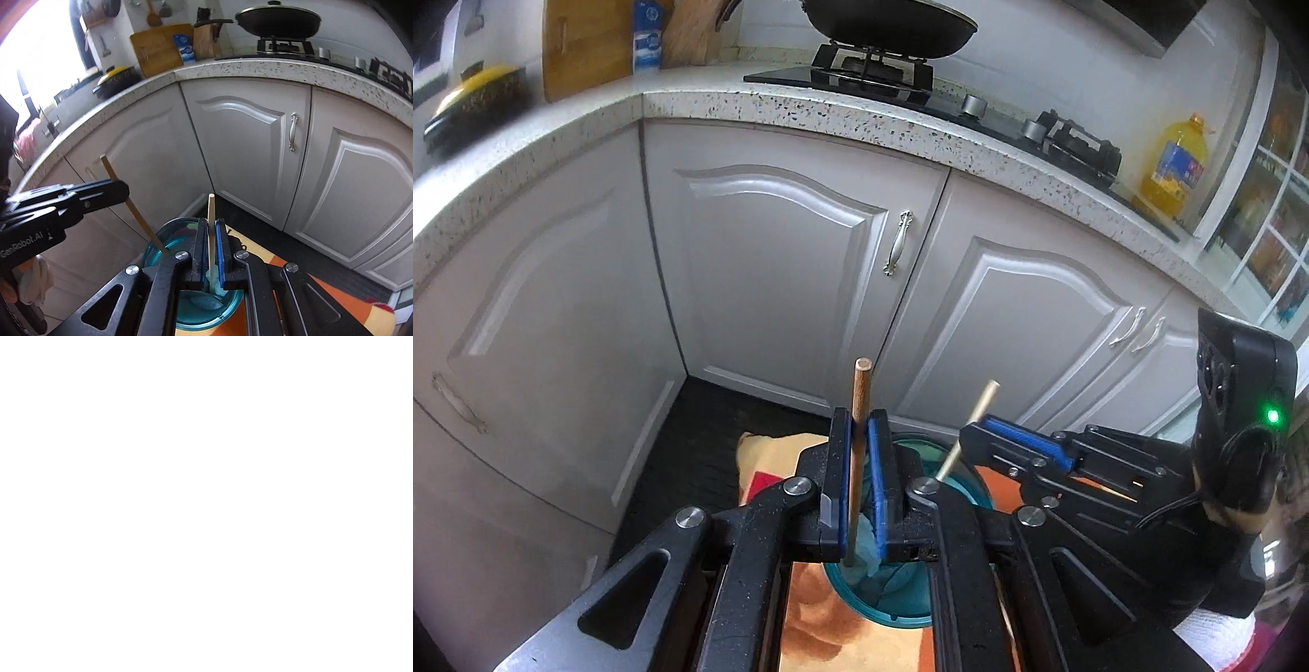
The depth of the bowl at <157, 245> is 16.0 centimetres.
The estimated depth of the spot at pixel <209, 46> from the camera is 59.9 centimetres.
In camera coordinates, the pale stick at <211, 232> has a depth of 11.3 centimetres.
Of the spot at pixel <183, 116> and the spot at pixel <302, 175>, the one farther from the camera is the spot at pixel <183, 116>.
The 3D distance between the pale stick at <211, 232> and the bowl at <157, 245> comes to 8.1 centimetres.
The depth of the spot at pixel <140, 128> minus the depth of the spot at pixel <239, 260> comes out to 40.6 centimetres.
